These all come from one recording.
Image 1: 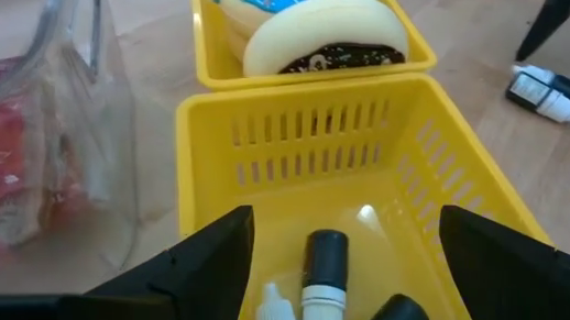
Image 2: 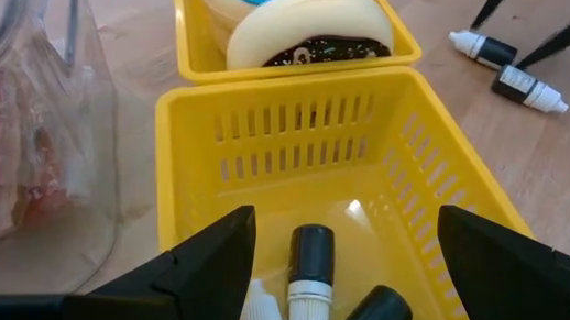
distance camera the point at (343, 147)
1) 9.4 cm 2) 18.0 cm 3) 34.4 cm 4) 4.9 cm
2
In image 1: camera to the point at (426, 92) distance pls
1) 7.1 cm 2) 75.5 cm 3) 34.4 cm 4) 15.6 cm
4
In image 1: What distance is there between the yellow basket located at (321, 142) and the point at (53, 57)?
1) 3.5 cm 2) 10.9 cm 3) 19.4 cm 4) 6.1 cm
2
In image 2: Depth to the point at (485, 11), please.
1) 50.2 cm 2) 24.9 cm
2
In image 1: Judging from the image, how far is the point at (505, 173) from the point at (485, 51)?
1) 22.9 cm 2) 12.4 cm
2
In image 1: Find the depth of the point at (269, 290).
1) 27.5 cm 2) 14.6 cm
2
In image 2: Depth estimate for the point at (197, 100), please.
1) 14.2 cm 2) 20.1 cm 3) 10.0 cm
1
